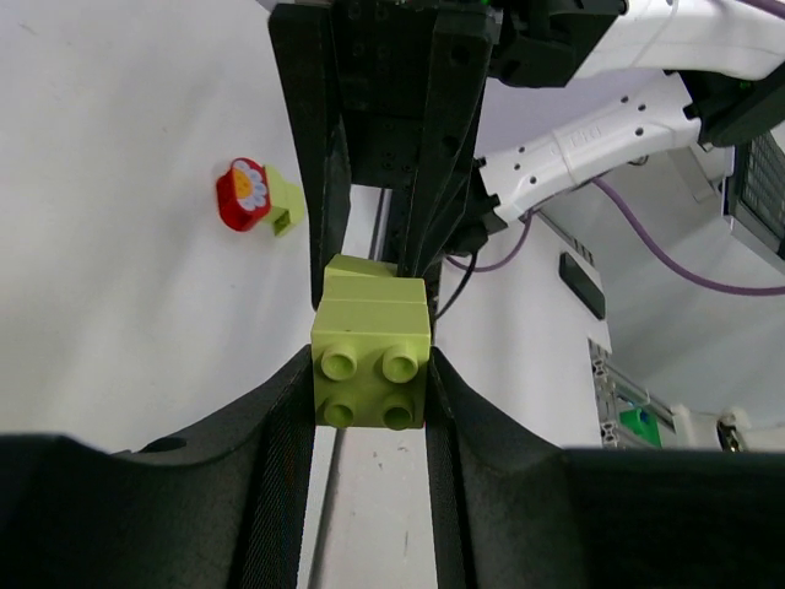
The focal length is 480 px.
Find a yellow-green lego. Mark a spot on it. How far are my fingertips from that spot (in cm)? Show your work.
Where the fingertips would meet: pixel (371, 354), depth ≈ 14.9 cm
Yellow-green lego: pixel (371, 356), depth ≈ 12.4 cm
Ahead = object depth - fingertip depth = 12.4 - 14.9 = -2.5 cm
Right of the fingertips ≈ 0.1 cm
Down from the fingertips ≈ -0.2 cm
Straight-line distance = √(ahead² + right² + down²) = √((-2.5)² + 0.1² + (-0.2)²) = 2.5 cm
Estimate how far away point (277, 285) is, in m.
0.466
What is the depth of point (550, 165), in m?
0.469
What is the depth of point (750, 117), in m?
0.401
